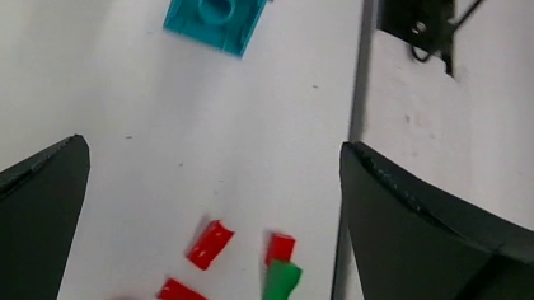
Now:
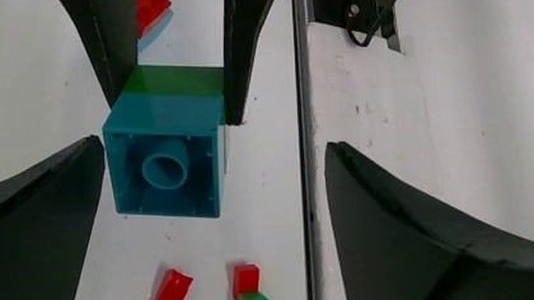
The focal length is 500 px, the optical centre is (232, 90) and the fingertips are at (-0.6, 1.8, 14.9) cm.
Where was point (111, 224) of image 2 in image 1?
[164, 166]
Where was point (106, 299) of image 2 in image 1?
[150, 233]
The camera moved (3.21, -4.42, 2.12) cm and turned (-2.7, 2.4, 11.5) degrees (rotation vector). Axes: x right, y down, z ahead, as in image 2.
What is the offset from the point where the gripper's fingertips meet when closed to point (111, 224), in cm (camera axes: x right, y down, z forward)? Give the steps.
Same point in image 1: (164, 166)
Lens distortion: small
Corrected for the turn = (164, 166) rotated by (2.7, -2.4, -11.5) degrees = (157, 157)
Disparity in y = 157 − 224 = -67 px
Pixels from centre = 157 − 90 = 67 px
Depth = (focal length × move down − pixels from centre × move ahead) ÷ disparity = (500 × (-4.42) − 67 × 2.12) ÷ (-67) = (-2210 − 142.04) ÷ (-67) = -2352.04 ÷ (-67) = 35.1 cm
Right of the camera = (x − centre x) × depth ÷ focal length = (111 − 232) × 35.1 ÷ 500 = -8.5 cm
Down from the camera = (y − centre y) × depth ÷ focal length = (224 − 90) × 35.1 ÷ 500 = 9.4 cm
From the fingertips = (right, down, depth) − fingertips = (-8.5, 9.4, 35.1) − (-0.6, 1.8, 14.9) = (-7.9, 7.6, 20.2) cm
Would closing now pinch that exact spot? no
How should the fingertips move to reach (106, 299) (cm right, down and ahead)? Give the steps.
Same point in image 1: (150, 233)
Lens distortion: small
Corrected for the turn = (150, 233) rotated by (2.7, -2.4, -11.5) degrees = (157, 224)
Disparity in y = 224 − 299 = -75 px
Pixels from centre = 224 − 90 = 134 px
Depth = (focal length × move down − pixels from centre × move ahead) ÷ disparity = (500 × (-4.42) − 134 × 2.12) ÷ (-75) = (-2210 − 284.08) ÷ (-75) = -2494.08 ÷ (-75) = 33.3 cm
Right of the camera ≈ -8.5 cm
Down from the camera ≈ 14.0 cm
From the fingertips = (right, down, depth) − fingertips = (-8.5, 14.0, 33.3) − (-0.6, 1.8, 14.9) = (-7.9, 12.2, 18.4) cm
Would closing now pinch that exact spot? no
